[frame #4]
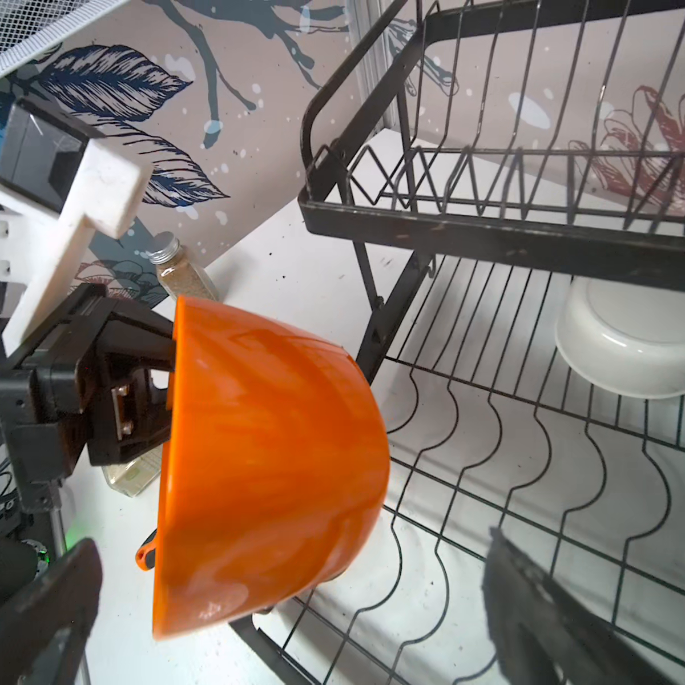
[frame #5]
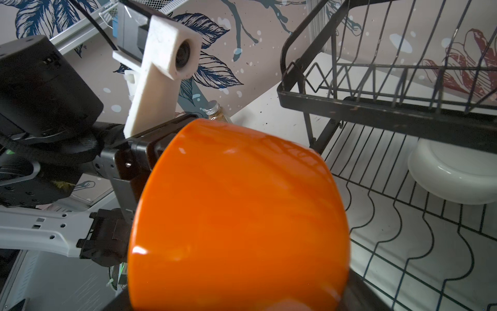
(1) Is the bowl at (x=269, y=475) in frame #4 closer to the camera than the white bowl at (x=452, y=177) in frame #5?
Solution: yes
